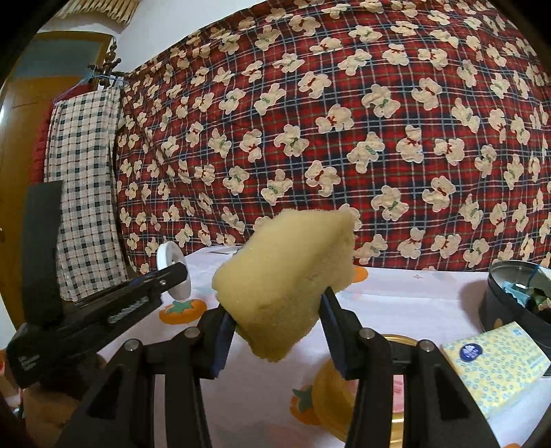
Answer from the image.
### Which lies at a shorter distance from the camera: pixel (280, 326) or pixel (364, 268)?
pixel (280, 326)

### Is pixel (374, 217) farther from the camera than pixel (130, 174), or is it the other way around?
pixel (130, 174)

### Judging from the image, how far is pixel (225, 99) from pixel (374, 217)? Answer in cm. Number only.
45.8

